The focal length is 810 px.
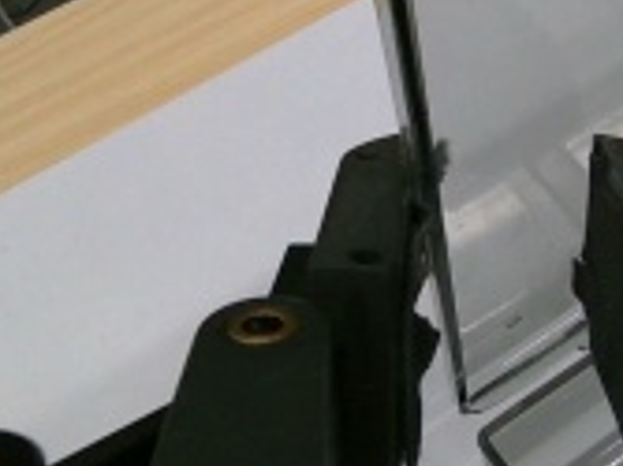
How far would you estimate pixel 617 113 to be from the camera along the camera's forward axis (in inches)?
3.78

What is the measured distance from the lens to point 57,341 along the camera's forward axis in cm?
23.8

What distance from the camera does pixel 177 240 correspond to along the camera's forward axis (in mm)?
246

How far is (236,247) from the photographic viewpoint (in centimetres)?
24.0

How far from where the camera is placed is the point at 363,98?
25.7 centimetres

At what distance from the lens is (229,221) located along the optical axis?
24.5 cm

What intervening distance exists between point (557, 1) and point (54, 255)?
0.20 meters

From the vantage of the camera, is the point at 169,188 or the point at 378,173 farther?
the point at 169,188

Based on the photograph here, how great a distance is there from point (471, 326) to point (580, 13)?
2.09 inches

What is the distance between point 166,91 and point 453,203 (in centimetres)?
23.2

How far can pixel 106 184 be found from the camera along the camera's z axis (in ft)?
0.86

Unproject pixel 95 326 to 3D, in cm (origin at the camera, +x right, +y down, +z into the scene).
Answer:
(-5.8, 2.5, 23.7)

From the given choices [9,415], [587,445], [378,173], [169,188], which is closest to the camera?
[378,173]

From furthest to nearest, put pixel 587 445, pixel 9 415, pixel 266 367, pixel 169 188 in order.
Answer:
pixel 169 188, pixel 9 415, pixel 587 445, pixel 266 367

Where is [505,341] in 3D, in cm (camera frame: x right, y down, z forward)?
(3.3, 1.8, 13.4)

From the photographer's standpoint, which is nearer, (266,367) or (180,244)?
(266,367)

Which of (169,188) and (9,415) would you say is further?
(169,188)

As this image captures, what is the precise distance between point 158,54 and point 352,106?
9.8cm

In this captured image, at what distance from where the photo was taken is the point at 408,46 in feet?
0.24

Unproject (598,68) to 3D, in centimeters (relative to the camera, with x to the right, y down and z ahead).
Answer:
(3.3, -1.9, 8.8)

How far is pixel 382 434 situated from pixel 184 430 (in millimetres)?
28

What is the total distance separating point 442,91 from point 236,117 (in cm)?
19.1

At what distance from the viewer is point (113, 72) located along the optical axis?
0.32 meters
